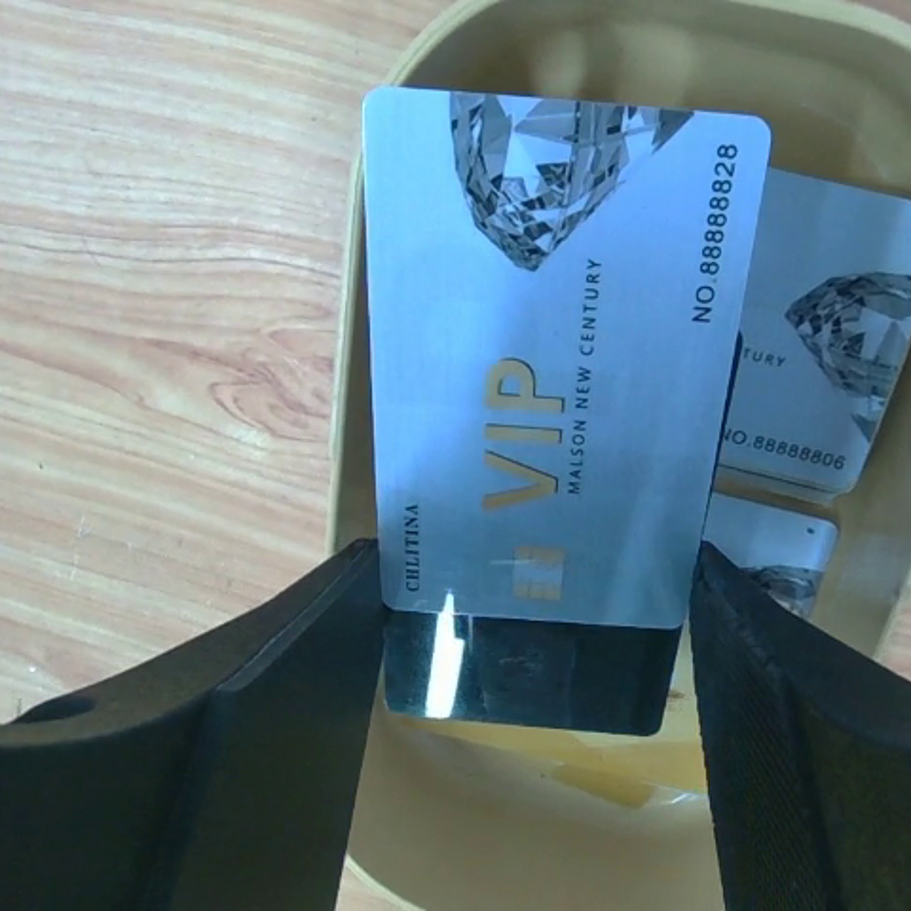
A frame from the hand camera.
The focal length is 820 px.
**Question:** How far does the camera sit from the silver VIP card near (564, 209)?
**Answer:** roughly 11.0 centimetres

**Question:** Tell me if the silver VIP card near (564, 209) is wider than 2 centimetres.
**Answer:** yep

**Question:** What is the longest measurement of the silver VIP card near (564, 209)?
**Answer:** roughly 8.0 centimetres

